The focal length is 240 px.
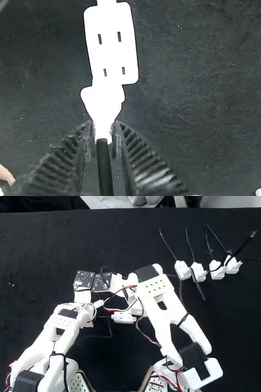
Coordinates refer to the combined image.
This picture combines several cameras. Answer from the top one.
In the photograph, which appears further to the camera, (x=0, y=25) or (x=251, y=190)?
(x=251, y=190)

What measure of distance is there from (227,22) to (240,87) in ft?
0.166

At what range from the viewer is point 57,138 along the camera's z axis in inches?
7.97

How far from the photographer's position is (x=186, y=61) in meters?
0.175

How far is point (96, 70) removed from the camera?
14.4 cm

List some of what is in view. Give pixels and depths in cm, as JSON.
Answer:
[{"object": "white two-prong plug", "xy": [104, 104], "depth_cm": 13.7}, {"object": "white socket block", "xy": [110, 36], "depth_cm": 14.2}]

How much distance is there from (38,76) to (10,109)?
0.127 feet

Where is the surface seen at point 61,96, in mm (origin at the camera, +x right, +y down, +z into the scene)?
(-53, -1, 185)

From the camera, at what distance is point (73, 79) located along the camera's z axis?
179 millimetres

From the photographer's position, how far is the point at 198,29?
0.165 metres

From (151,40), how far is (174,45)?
0.053ft

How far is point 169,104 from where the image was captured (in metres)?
0.191

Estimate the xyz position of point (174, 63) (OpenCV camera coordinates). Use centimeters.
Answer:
(3.1, -2.5, 17.5)

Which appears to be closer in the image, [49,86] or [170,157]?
[49,86]

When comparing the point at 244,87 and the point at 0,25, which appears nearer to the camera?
the point at 0,25

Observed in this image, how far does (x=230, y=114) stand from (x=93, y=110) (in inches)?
4.55

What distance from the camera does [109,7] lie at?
14.2 centimetres

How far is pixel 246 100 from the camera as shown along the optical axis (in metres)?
0.191
